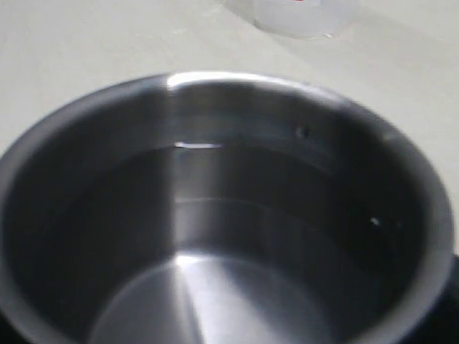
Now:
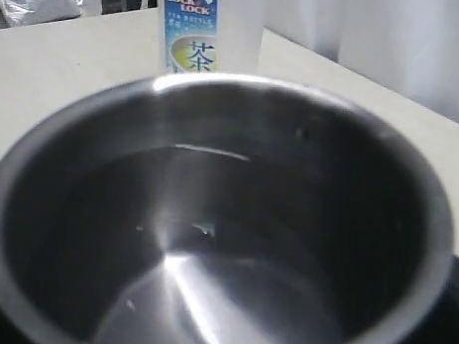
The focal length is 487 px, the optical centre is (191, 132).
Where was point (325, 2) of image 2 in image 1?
out of view
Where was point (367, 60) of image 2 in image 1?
out of view
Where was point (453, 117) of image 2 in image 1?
out of view
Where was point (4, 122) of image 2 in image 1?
[84, 20]
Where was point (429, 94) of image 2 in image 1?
out of view
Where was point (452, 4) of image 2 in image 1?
out of view
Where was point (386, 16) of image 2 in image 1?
out of view
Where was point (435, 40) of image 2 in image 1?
out of view
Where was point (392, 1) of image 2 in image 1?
out of view
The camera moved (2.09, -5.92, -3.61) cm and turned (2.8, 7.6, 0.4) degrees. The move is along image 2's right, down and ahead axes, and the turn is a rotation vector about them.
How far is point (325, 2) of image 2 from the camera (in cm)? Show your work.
Match in image 1: out of view, so can't triangulate
Depth by eye ≈ 52.4 cm
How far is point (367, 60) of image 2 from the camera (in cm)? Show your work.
Match in image 1: out of view, so can't triangulate
Depth by eye ≈ 49.8 cm
